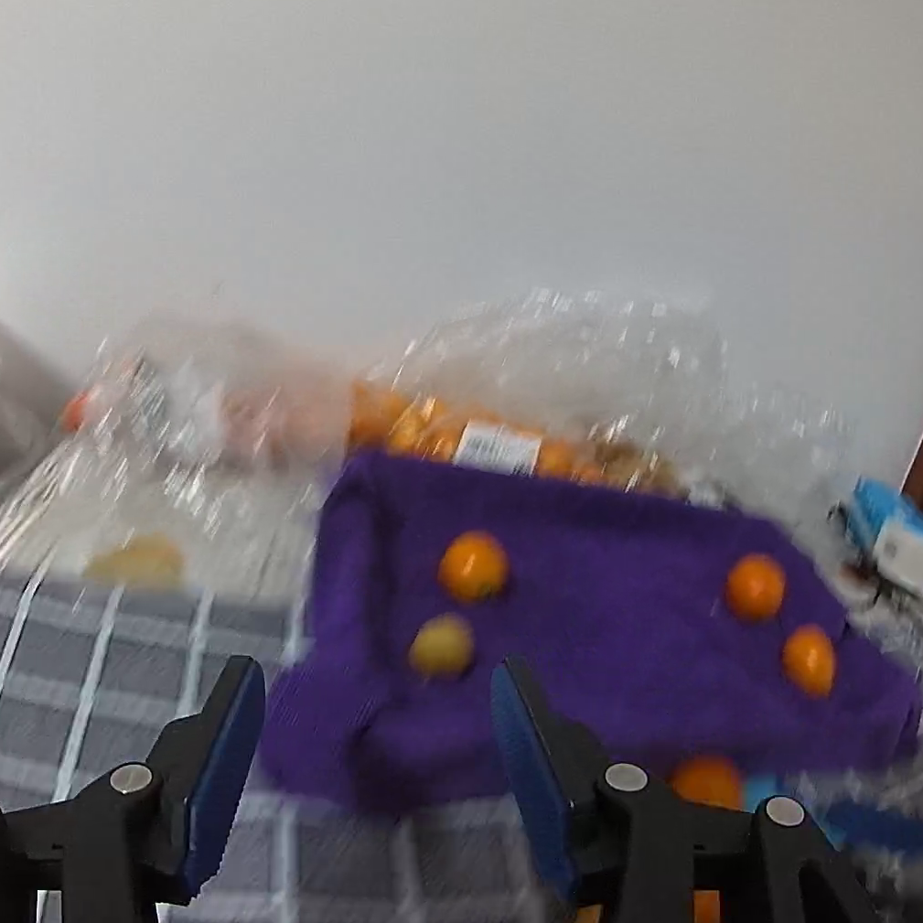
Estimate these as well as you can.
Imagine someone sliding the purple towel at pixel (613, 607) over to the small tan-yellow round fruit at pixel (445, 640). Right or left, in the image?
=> left
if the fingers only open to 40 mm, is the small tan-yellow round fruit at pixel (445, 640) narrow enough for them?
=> yep
